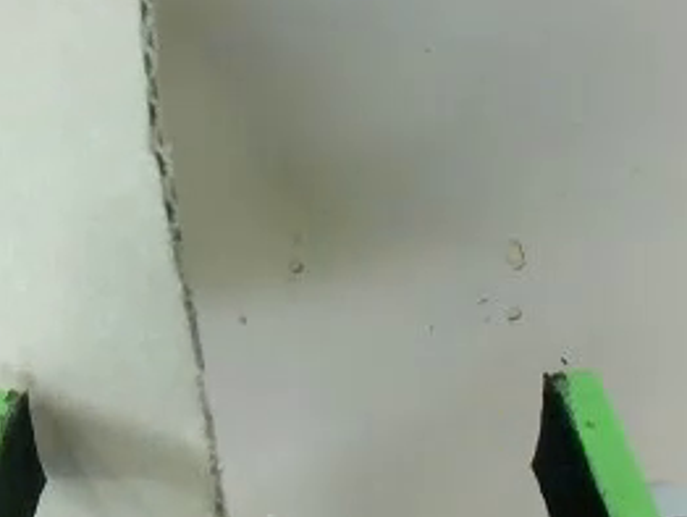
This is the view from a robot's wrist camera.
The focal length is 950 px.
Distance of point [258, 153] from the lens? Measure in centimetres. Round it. 30 centimetres
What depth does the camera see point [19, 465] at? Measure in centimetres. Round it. 15 centimetres
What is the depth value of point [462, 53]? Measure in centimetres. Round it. 30 centimetres
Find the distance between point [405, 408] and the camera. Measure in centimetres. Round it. 34 centimetres
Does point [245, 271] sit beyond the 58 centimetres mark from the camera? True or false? False
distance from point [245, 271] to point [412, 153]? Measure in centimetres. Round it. 7 centimetres
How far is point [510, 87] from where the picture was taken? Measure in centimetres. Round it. 31 centimetres
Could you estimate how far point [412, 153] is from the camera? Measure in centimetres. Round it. 31 centimetres
